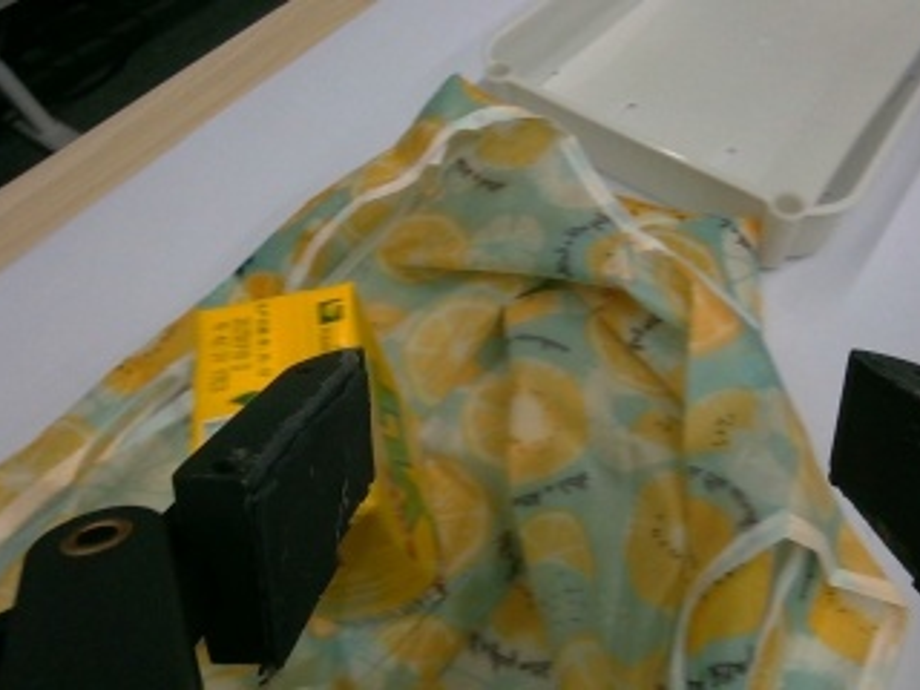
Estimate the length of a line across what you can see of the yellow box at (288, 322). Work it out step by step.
True size ~ 4.4 cm
Edges: (194, 382), (350, 284)
Size in the image = sqrt((350 - 194)**2 + (382 - 284)**2) = 184 px
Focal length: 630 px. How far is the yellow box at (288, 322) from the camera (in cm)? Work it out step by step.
Depth = focal length * true size / size in the image = 630 * 4.4 / 184 = 15.1 cm
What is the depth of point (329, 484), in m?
0.08
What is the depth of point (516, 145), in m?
0.27
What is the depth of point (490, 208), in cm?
27.0
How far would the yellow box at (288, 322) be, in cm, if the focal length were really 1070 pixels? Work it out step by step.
Depth = focal length * true size / size in the image = 1070 * 4.4 / 184 = 25.6 cm
